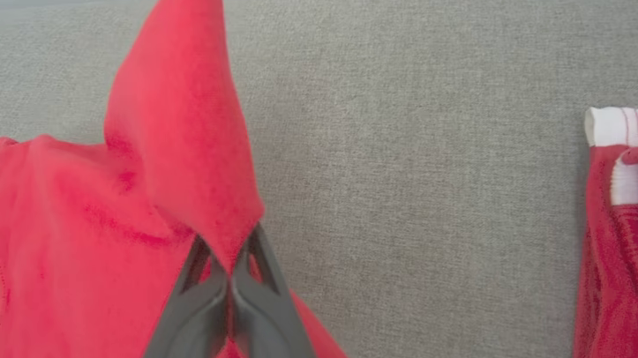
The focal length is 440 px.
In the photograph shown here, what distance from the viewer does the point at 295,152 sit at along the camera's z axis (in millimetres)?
224

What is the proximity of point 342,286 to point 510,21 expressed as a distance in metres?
0.167

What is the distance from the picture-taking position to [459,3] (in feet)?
0.852

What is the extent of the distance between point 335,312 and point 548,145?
0.121 m

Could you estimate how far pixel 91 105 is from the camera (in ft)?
0.841

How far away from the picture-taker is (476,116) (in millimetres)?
223

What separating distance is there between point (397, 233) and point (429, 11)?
0.134 m

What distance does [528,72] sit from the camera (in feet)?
0.760

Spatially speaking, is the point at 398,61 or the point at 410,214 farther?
the point at 398,61

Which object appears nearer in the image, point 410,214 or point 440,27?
point 410,214

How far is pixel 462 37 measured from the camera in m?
0.247

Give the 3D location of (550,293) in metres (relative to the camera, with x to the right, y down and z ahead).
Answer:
(0.090, 0.045, 0.188)

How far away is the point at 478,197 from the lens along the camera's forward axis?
20.6 centimetres

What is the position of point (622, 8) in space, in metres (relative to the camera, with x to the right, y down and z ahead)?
(0.153, -0.087, 0.245)

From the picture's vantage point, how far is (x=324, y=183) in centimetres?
21.5

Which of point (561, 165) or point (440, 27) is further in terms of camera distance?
point (440, 27)

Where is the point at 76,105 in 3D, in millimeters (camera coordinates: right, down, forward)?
(-155, -47, 258)

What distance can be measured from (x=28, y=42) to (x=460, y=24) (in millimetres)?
300

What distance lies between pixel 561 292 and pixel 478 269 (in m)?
0.031

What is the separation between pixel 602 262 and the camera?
18.1 centimetres

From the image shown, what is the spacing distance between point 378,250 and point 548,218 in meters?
0.071
